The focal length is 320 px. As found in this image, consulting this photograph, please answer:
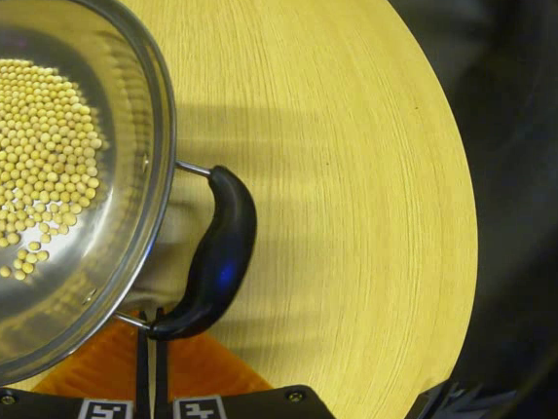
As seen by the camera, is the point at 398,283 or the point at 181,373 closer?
the point at 181,373

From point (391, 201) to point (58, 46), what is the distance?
0.273 metres

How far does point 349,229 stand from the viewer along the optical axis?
21.6 cm

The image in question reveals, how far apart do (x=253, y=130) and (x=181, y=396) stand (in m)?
0.180

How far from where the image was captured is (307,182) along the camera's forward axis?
0.693 ft

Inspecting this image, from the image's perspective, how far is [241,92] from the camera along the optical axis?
0.212 meters

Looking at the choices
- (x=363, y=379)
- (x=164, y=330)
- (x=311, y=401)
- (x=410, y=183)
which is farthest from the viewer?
(x=410, y=183)

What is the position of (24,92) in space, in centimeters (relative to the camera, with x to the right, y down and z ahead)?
(-16.1, -9.1, 14.2)

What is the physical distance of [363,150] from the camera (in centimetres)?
23.8

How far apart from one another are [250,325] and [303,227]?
0.075m

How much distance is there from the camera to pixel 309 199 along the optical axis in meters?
0.209

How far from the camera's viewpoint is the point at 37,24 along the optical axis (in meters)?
0.130

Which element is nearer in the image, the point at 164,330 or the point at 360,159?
the point at 164,330

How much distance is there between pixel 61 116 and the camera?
15.0cm

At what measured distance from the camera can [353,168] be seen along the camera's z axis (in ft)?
0.752

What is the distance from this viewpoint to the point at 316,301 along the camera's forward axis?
19.6cm

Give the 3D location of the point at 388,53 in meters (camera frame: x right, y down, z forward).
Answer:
(0.140, -0.179, 0.293)

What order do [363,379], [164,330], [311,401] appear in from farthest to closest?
[363,379] > [164,330] > [311,401]

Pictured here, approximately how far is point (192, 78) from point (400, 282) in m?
0.231

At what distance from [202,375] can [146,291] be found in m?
0.084

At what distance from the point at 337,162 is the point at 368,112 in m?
0.069

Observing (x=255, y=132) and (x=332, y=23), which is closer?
(x=255, y=132)

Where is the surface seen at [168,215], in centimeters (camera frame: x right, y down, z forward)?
(-6.4, 0.5, 17.4)
